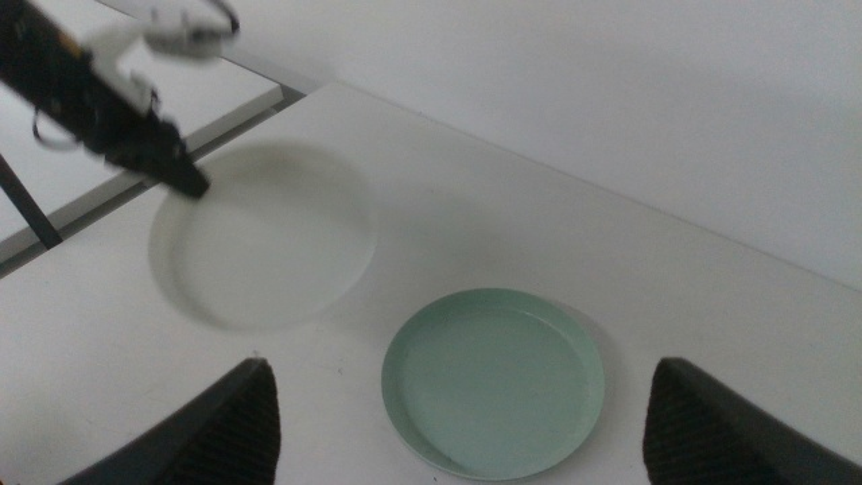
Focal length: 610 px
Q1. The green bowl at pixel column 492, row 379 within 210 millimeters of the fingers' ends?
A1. no

